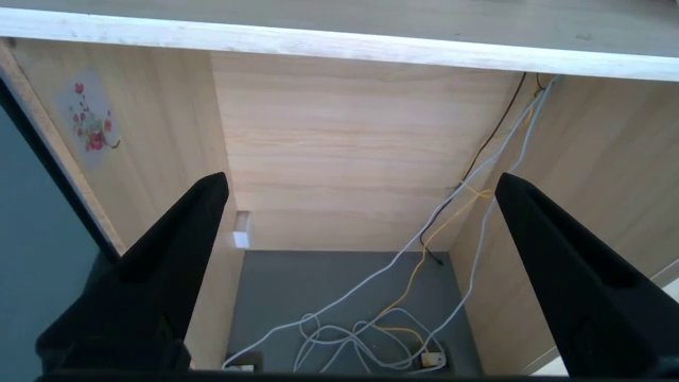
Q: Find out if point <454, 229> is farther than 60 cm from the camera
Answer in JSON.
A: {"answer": true}
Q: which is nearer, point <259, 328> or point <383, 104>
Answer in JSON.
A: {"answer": "point <383, 104>"}
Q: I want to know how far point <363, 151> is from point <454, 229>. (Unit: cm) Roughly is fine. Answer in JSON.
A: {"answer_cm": 49}
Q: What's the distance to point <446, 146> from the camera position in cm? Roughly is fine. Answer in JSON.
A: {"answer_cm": 98}
